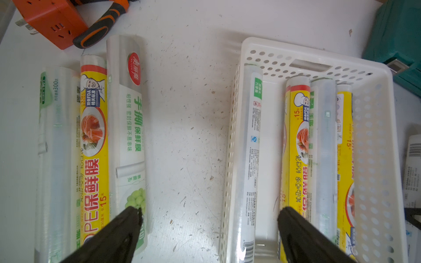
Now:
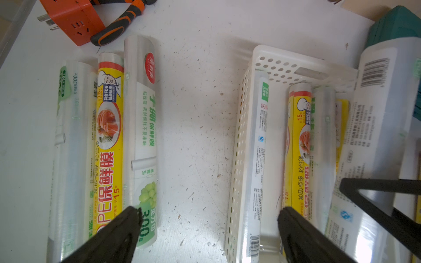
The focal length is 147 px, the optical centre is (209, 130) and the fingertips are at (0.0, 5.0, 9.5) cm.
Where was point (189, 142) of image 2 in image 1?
[180, 144]
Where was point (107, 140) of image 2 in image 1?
[91, 147]
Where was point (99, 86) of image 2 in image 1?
[82, 90]
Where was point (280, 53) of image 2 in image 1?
[273, 46]
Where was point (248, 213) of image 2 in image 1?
[241, 218]
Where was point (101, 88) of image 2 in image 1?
[83, 93]
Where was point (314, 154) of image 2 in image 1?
[313, 153]
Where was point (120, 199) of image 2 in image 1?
[107, 207]
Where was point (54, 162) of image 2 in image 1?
[38, 172]
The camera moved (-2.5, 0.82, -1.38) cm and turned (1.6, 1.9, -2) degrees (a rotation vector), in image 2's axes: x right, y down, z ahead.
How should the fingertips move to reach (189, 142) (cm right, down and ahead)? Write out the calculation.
Match in image 1: (180, 144)
Lens distortion: small
Without the rotation = (180, 144) rotated by (-1.6, -1.9, 2) degrees = (174, 147)
Disparity in x = 174 - 189 = -15 px
Pixels from centre = 174 - 209 = -35 px
Depth = (focal length * move right - pixels from centre * move ahead) / disparity = (147 * (-2.5) - (-35) * (-1.38)) / (-15) = (-367.5 - 48.3) / (-15) = -415.8 / (-15) = 27.7 cm
Right of the camera ≈ -3.8 cm
Down from the camera ≈ 2.1 cm
From the fingertips = (right, down, depth) - fingertips = (-3.8, 2.1, 27.7) - (0.0, 5.0, 9.5) = (-3.8, -2.9, 18.2) cm
Would closing now pinch that exact spot? no
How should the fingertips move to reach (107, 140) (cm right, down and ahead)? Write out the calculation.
Match in image 1: (91, 147)
Lens distortion: small
Without the rotation = (91, 147) rotated by (-1.6, -1.9, 2) degrees = (82, 147)
Disparity in x = 82 - 107 = -25 px
Pixels from centre = 82 - 209 = -127 px
Depth = (focal length * move right - pixels from centre * move ahead) / disparity = (147 * (-2.5) - (-127) * (-1.38)) / (-25) = (-367.5 - 175.26) / (-25) = -542.76 / (-25) = 21.7 cm
Right of the camera = (x - centre x) * depth / focal length = (107 - 209) * 21.7 / 147 = -15.1 cm
Down from the camera = (y - centre y) * depth / focal length = (140 - 130) * 21.7 / 147 = 1.5 cm
From the fingertips = (right, down, depth) - fingertips = (-15.1, 1.5, 21.7) - (0.0, 5.0, 9.5) = (-15.1, -3.5, 12.2) cm
Would closing now pinch that exact spot? no
